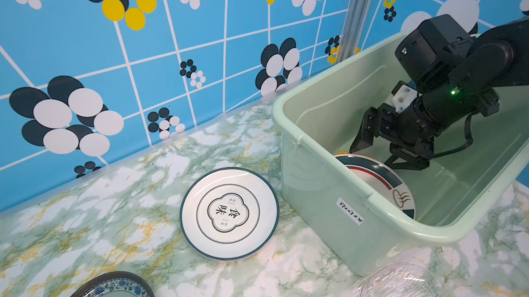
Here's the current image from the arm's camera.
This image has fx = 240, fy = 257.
The small white plate at (230, 208), compared to the plastic bin at (319, 110), appears on the left side in the image.
The horizontal direction the small white plate at (230, 208) must move in the image to reach the blue-patterned plate at (116, 288) is left.
The answer for where the small white plate at (230, 208) is vertically in the image relative to the plastic bin at (319, 110) is down.
Vertical direction in the photo, the blue-patterned plate at (116, 288) to the small white plate at (230, 208): up.
